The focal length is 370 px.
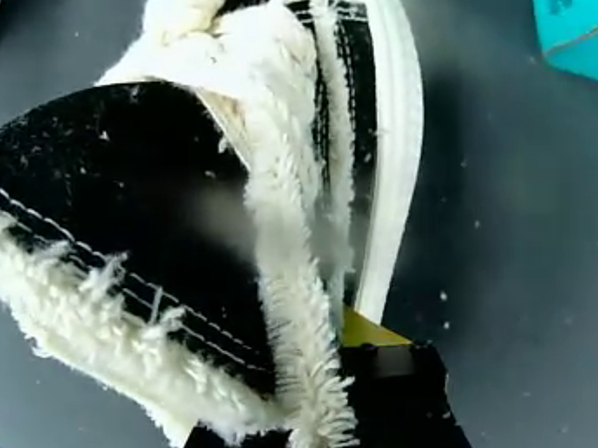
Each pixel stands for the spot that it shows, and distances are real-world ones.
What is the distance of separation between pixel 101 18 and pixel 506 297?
289 millimetres

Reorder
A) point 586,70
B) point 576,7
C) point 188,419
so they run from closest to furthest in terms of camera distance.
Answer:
point 188,419 < point 576,7 < point 586,70

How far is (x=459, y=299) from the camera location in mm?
183

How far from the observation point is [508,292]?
182 mm

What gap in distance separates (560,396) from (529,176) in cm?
16.4

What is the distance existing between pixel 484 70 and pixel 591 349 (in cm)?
20.5

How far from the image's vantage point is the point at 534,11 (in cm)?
15.8

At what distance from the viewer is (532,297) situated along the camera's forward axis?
0.182 m

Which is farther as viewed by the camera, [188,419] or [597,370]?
[597,370]

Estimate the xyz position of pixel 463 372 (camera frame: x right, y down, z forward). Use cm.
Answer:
(9.4, 9.1, 18.9)

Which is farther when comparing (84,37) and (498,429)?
(498,429)

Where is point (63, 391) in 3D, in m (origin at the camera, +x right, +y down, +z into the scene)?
(-0.172, 0.127, 0.207)

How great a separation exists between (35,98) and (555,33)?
31.2 centimetres

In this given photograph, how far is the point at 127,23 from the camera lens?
0.172 m

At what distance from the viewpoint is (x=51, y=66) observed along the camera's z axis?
0.177 metres

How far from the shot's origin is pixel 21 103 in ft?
0.594

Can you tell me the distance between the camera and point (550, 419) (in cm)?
19.4

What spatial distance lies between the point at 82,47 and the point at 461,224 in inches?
9.48

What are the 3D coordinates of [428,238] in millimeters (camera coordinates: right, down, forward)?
(66, 9, 180)

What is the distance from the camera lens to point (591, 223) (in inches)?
6.86

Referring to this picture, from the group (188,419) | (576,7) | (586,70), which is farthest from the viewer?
(586,70)

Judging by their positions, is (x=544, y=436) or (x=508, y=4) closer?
(x=508, y=4)

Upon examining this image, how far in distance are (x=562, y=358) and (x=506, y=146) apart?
149 millimetres
